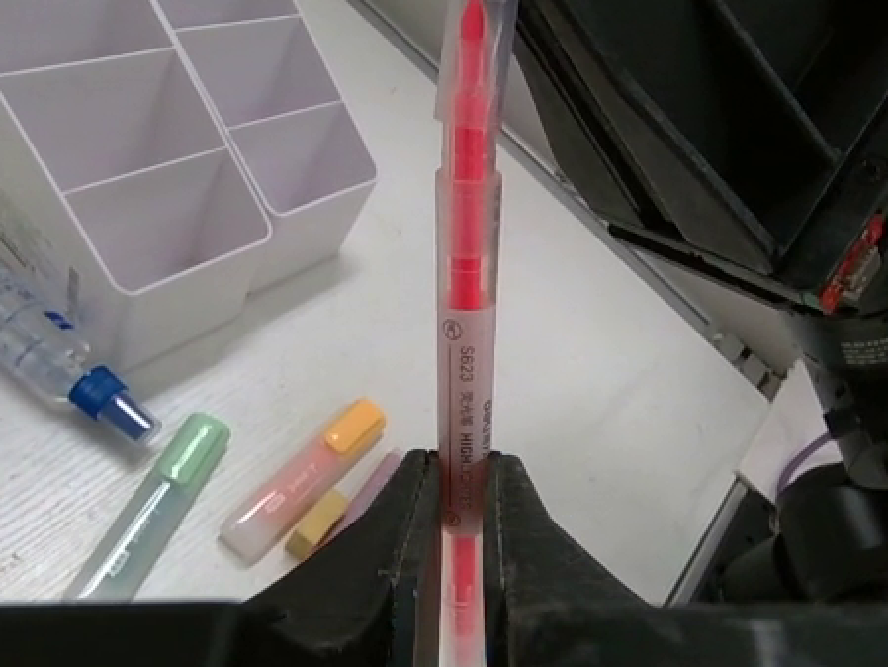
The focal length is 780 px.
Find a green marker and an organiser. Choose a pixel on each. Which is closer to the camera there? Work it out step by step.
Green marker: at (135, 539), depth ≈ 34.8 cm
Organiser: at (171, 202), depth ≈ 40.2 cm
Depths: 34.8 < 40.2
Closer: green marker
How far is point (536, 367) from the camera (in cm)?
55.6
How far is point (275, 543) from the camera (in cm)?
39.1
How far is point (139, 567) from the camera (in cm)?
34.7
